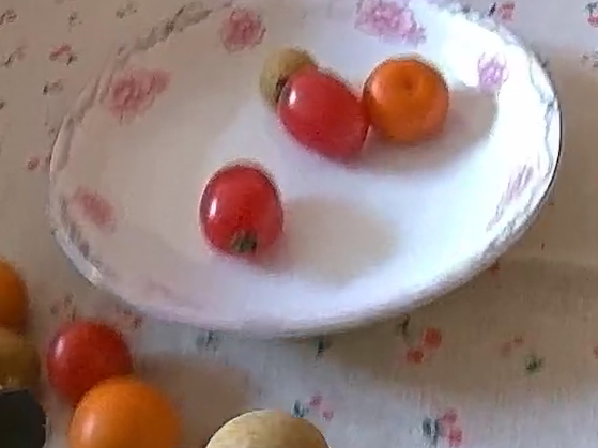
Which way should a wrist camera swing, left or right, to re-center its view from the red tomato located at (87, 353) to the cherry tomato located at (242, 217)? right
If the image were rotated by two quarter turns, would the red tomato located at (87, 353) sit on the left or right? right
